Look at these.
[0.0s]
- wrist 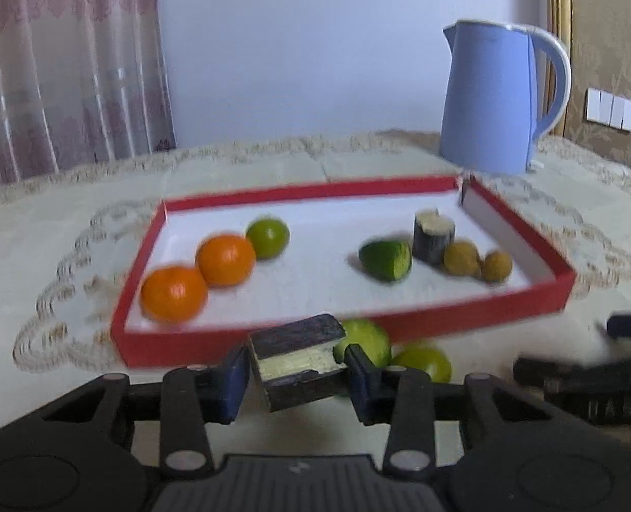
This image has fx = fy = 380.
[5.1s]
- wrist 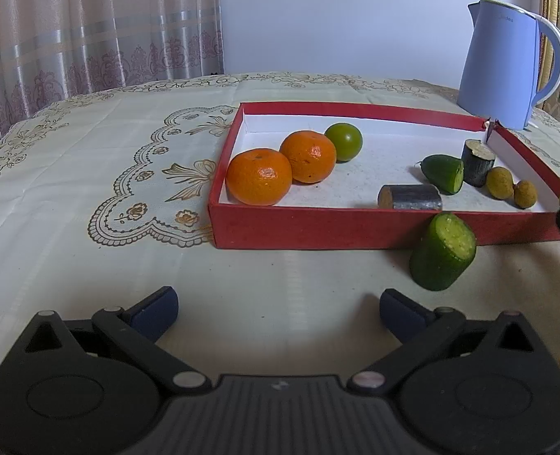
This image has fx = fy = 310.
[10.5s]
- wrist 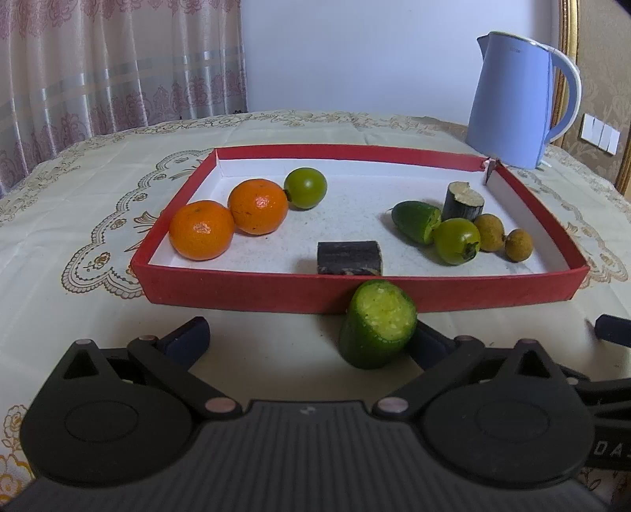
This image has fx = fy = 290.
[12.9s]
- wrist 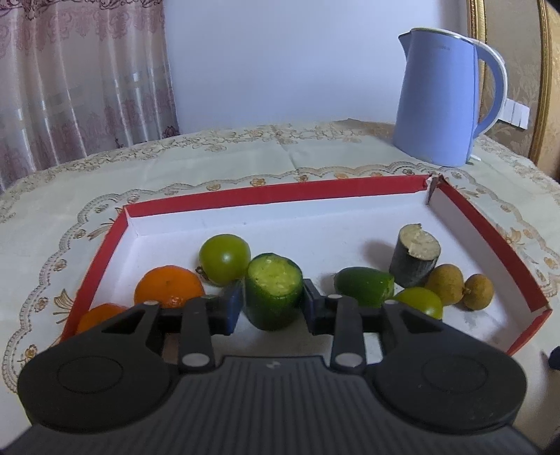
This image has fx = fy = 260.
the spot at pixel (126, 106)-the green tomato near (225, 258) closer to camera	the green tomato near (225, 258)
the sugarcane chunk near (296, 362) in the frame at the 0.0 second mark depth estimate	13.4 centimeters
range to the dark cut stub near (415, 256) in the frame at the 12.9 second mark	15.5 centimeters
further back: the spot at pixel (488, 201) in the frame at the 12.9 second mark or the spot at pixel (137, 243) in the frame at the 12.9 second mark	the spot at pixel (488, 201) in the frame at the 12.9 second mark
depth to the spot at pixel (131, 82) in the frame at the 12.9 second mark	86.1 centimeters
